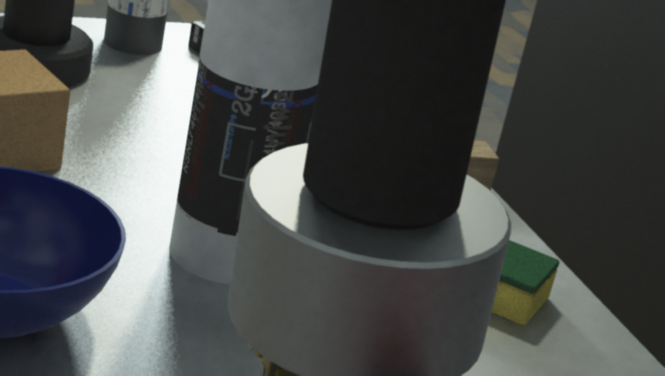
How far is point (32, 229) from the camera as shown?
94.3 centimetres

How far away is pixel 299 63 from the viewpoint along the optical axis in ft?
2.996

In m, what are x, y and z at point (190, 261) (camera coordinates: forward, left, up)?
(0.981, 0.103, -0.053)

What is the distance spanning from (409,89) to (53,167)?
2.631 ft

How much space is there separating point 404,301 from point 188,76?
3.325 ft

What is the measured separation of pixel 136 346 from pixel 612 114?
0.757m

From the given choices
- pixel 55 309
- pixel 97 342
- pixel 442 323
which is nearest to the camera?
pixel 442 323

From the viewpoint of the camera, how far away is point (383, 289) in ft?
1.078

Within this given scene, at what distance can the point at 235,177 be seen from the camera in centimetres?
94.2

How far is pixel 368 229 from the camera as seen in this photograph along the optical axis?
0.339 m

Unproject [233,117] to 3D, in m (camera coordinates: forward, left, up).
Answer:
(0.924, 0.068, 0.049)

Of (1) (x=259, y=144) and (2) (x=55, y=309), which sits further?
(1) (x=259, y=144)

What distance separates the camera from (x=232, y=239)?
96.3cm

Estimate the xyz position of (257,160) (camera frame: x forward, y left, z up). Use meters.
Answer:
(0.937, 0.052, 0.019)

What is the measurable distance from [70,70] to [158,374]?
0.450m

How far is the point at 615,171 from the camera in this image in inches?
57.95

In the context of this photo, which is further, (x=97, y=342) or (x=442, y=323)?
(x=97, y=342)

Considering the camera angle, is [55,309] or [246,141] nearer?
[55,309]

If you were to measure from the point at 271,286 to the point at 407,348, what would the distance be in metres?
0.037

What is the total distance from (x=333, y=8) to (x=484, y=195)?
73 millimetres

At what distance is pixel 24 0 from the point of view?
3.956ft

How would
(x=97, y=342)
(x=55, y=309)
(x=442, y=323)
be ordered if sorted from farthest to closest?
(x=97, y=342) → (x=55, y=309) → (x=442, y=323)

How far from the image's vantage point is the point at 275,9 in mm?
889
